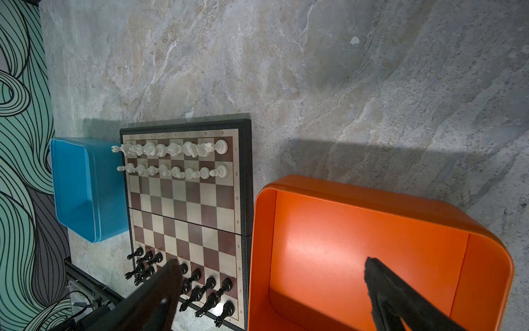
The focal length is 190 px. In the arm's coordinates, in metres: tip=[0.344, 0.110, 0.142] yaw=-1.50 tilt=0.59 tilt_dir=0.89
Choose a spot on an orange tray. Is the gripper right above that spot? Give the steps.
Orange tray: at (324, 224)
Going straight down, the gripper lands at: (320, 201)
Error right in the picture: about 0.004 m
Error up in the picture: about -0.025 m
Picture right, in the arm's axes = (cos(yaw), sin(yaw)) = (cos(-1.50), sin(-1.50)) = (0.071, -0.997)
Picture up, in the arm's axes = (-sin(yaw), cos(yaw)) = (0.997, 0.071)
Move = error right * picture right + error up * picture up = 0.004 * (0.071, -0.997) + (-0.025) * (0.997, 0.071) = (-0.025, -0.006) m
Goal = tip + move = (0.344, 0.110) + (-0.025, -0.006) = (0.319, 0.104) m
Length of the move = sqrt((-0.025)^2 + (-0.006)^2) = 0.026 m
Lined up (within 0.02 m)? 0.026 >= 0.02, so no
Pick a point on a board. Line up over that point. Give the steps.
Board: at (190, 217)
Going straight down, the gripper lands at: (320, 201)
Error right in the picture: about -0.200 m
Error up in the picture: about -0.045 m
Picture right, in the arm's axes = (cos(yaw), sin(yaw)) = (cos(-1.50), sin(-1.50)) = (0.071, -0.997)
Picture up, in the arm's axes = (-sin(yaw), cos(yaw)) = (0.997, 0.071)
Move = error right * picture right + error up * picture up = -0.200 * (0.071, -0.997) + (-0.045) * (0.997, 0.071) = (-0.059, 0.196) m
Goal = tip + move = (0.344, 0.110) + (-0.059, 0.196) = (0.285, 0.306) m
Length of the move = sqrt((-0.059)^2 + 0.196^2) = 0.205 m
Already lined up (within 0.02 m)? 0.205 >= 0.02, so no
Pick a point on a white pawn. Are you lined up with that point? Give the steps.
White pawn: at (221, 171)
Going straight down, the gripper lands at: (320, 201)
Error right in the picture: about -0.128 m
Error up in the picture: about 0.028 m
Picture right, in the arm's axes = (cos(yaw), sin(yaw)) = (cos(-1.50), sin(-1.50)) = (0.071, -0.997)
Picture up, in the arm's axes = (-sin(yaw), cos(yaw)) = (0.997, 0.071)
Move = error right * picture right + error up * picture up = -0.128 * (0.071, -0.997) + 0.028 * (0.997, 0.071) = (0.019, 0.130) m
Goal = tip + move = (0.344, 0.110) + (0.019, 0.130) = (0.363, 0.240) m
Length of the move = sqrt(0.019^2 + 0.130^2) = 0.131 m
Lined up (within 0.02 m)? 0.131 >= 0.02, so no
